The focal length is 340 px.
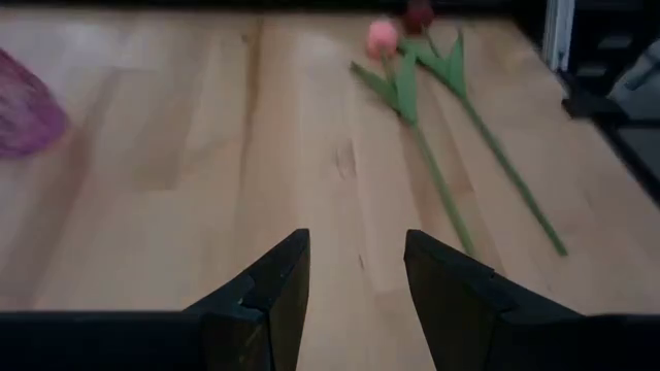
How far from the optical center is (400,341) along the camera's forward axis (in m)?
0.20

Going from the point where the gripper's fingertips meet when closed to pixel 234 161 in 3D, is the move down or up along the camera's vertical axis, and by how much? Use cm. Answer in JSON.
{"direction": "up", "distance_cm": 4.1}

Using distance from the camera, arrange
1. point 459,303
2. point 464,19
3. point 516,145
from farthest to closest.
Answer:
1. point 464,19
2. point 516,145
3. point 459,303

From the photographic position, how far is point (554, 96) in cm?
34.4

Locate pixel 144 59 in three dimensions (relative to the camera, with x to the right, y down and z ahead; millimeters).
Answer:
(-191, -132, 337)

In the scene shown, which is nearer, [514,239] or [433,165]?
[514,239]

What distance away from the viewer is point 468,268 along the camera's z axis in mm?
76

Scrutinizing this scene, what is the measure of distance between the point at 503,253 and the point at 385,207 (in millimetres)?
88

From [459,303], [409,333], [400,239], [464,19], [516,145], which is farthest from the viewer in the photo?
[464,19]

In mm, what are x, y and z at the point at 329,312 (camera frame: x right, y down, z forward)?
(-2, 76, 203)

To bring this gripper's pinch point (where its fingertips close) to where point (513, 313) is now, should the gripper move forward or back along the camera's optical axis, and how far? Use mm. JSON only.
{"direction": "back", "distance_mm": 52}

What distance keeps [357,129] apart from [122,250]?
0.20m

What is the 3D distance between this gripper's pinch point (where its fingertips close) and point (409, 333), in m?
0.12

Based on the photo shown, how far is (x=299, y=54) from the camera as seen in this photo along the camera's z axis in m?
0.36

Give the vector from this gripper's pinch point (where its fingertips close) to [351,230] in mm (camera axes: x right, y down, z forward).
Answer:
(3, 11, 127)

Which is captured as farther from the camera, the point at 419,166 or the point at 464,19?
the point at 464,19

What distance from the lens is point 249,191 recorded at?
25.1cm

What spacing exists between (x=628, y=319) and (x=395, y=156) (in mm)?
249

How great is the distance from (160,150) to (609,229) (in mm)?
356

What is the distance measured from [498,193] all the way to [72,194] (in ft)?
1.06

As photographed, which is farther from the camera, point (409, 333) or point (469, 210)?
point (469, 210)

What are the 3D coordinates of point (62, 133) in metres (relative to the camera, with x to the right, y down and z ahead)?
(-0.224, -0.046, 0.274)

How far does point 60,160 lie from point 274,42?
0.761 feet

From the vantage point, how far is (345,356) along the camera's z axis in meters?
0.19

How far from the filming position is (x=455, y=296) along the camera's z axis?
0.07m

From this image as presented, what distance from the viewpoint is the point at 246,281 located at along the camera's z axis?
2.69 inches

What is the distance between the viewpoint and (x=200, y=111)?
298 millimetres
